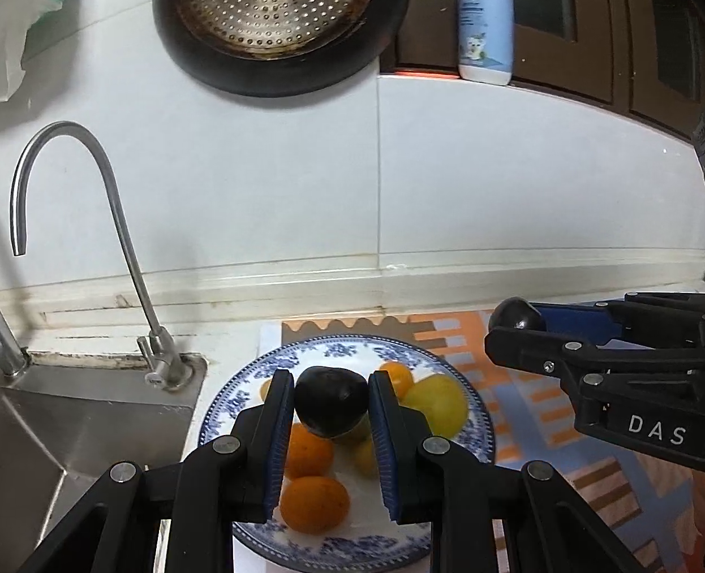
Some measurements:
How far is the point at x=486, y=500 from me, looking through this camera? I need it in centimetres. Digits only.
5.6
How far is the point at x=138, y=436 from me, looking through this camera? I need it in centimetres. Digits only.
25.0
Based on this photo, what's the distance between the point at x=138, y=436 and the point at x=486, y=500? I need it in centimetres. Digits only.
30.8
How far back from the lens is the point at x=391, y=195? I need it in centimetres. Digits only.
33.7
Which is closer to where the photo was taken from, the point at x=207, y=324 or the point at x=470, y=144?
point at x=470, y=144
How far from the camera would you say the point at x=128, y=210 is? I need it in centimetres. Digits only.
31.0
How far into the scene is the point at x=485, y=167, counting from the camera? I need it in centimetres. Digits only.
32.9
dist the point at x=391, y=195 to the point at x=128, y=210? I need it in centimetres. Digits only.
27.9
